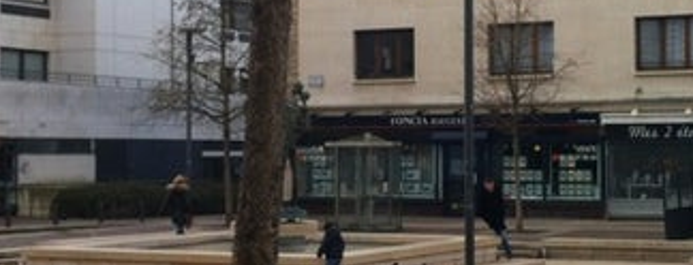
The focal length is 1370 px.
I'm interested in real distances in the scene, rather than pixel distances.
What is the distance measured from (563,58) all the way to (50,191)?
18.7 m

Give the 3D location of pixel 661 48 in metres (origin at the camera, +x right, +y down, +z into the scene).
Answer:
(8.57, -2.30, 36.71)

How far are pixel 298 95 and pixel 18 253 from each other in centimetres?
1052

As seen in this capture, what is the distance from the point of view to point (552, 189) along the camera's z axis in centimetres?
3827

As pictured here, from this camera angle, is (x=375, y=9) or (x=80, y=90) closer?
(x=375, y=9)

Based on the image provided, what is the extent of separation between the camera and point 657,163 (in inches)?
1444

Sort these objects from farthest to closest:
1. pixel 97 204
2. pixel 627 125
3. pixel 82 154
pixel 82 154 → pixel 97 204 → pixel 627 125

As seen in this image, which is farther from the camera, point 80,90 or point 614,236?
point 80,90

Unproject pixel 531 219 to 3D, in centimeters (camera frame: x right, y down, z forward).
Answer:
(512, 240, 3767)

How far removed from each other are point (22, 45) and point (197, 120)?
7.60m

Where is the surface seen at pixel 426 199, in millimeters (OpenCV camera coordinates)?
(2357, 1979, 40136)

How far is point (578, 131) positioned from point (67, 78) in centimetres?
2392

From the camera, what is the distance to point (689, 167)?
36073mm

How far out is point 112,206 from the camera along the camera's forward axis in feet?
146

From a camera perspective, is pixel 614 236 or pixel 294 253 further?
pixel 614 236

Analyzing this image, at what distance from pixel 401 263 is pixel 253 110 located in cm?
995

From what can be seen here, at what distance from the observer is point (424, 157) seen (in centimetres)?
4001

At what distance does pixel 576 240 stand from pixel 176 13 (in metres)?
34.6

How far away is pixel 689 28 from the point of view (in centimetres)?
3635

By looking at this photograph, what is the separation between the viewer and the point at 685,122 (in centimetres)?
3555

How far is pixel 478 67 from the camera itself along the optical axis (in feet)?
126

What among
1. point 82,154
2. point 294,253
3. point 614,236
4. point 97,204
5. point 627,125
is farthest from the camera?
point 82,154

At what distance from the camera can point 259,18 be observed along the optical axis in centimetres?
886
